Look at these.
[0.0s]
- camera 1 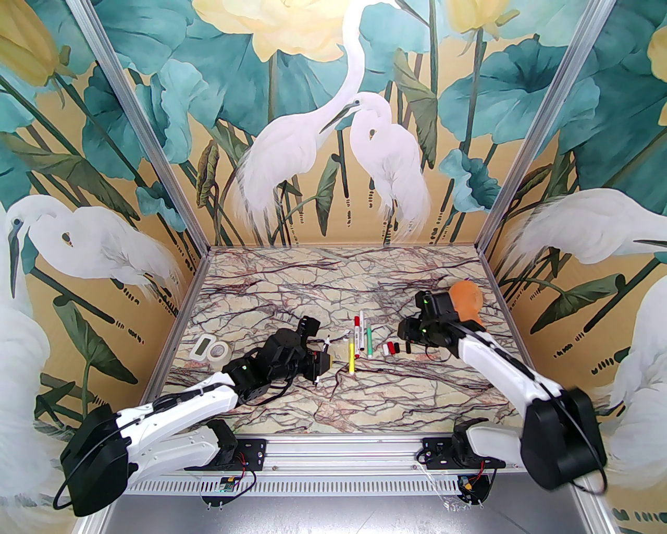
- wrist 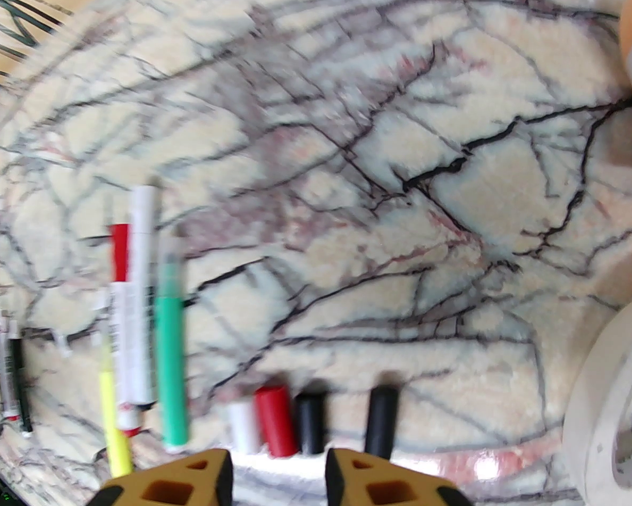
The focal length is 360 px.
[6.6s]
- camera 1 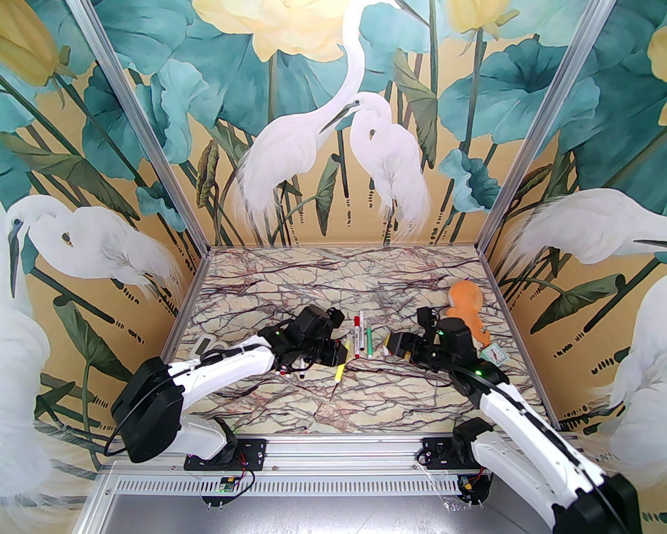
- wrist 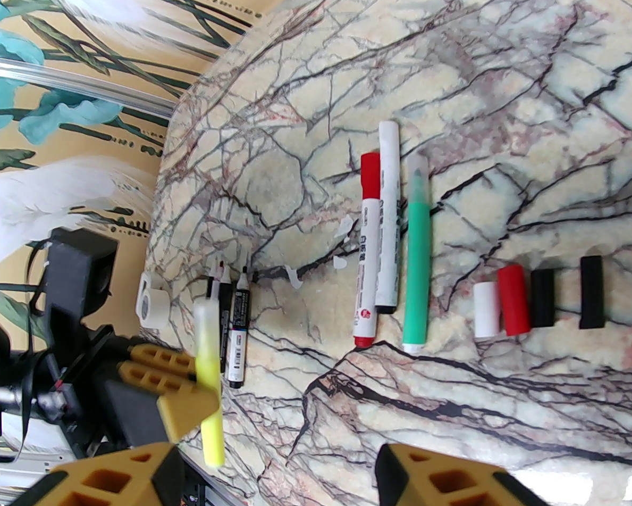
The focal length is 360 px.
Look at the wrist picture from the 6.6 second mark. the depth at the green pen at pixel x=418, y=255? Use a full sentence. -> The green pen at pixel x=418, y=255 lies at roughly 8.9 in from the camera.
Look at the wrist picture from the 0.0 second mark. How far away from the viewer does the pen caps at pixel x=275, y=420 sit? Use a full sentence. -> The picture puts the pen caps at pixel x=275, y=420 at a depth of 6.3 in.
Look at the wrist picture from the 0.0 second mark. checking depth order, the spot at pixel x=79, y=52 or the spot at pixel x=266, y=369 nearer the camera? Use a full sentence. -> Measured from the camera, the closer of the spot at pixel x=79, y=52 and the spot at pixel x=266, y=369 is the spot at pixel x=266, y=369.
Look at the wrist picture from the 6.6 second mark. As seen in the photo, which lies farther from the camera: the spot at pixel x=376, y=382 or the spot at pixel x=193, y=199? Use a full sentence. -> For the spot at pixel x=376, y=382 versus the spot at pixel x=193, y=199, the deeper object is the spot at pixel x=193, y=199.
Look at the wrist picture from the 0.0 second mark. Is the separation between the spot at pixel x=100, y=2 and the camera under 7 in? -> no
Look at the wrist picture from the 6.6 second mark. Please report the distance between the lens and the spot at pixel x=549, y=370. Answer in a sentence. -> The camera's distance to the spot at pixel x=549, y=370 comes out to 6.2 in.
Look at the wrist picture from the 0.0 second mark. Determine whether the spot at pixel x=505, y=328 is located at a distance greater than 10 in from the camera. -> no
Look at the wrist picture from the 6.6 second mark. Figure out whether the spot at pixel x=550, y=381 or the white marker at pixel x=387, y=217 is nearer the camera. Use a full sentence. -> Depth-wise, of the white marker at pixel x=387, y=217 and the spot at pixel x=550, y=381, the nearer is the spot at pixel x=550, y=381.
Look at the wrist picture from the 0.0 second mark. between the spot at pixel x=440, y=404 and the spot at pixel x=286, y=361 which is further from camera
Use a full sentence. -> Out of the spot at pixel x=440, y=404 and the spot at pixel x=286, y=361, the one further from the camera is the spot at pixel x=286, y=361.
